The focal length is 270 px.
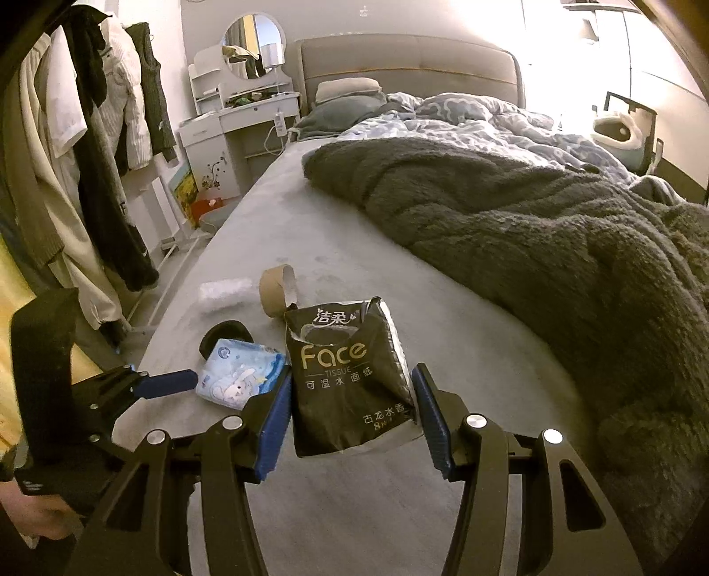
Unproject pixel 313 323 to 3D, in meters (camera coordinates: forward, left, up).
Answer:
(0.131, 0.020, -0.012)

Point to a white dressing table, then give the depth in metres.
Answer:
(239, 115), 1.218 metres

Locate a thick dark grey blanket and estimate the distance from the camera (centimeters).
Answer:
(531, 230), 18.5 centimeters

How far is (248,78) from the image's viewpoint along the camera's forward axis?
124.5 centimetres

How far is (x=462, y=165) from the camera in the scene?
301 millimetres

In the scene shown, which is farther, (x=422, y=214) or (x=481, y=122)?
(x=481, y=122)

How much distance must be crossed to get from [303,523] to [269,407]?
0.107 meters

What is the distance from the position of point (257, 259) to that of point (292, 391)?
26.8 centimetres

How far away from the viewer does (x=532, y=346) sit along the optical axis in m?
0.192

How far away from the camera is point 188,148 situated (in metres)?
1.277

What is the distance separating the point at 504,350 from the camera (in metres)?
0.197

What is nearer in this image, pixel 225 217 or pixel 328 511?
pixel 328 511

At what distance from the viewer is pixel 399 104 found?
3.380 ft

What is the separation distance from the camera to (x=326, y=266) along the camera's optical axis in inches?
12.20

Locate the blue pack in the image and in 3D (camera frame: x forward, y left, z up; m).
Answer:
(241, 374), at (0.198, 0.090, -0.060)

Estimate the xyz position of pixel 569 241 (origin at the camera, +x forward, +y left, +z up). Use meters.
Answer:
(0.157, -0.165, 0.044)

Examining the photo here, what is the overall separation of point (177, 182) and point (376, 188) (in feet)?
5.022

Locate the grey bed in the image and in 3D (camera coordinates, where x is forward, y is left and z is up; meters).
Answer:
(354, 239), at (0.347, 0.000, 0.077)

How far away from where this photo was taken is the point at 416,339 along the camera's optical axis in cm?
22.2

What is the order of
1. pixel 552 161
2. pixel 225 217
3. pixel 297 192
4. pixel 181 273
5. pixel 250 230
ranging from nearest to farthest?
pixel 250 230 < pixel 297 192 < pixel 552 161 < pixel 181 273 < pixel 225 217

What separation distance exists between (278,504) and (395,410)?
11.4cm

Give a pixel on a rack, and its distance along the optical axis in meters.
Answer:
[168, 242], 1.264 meters
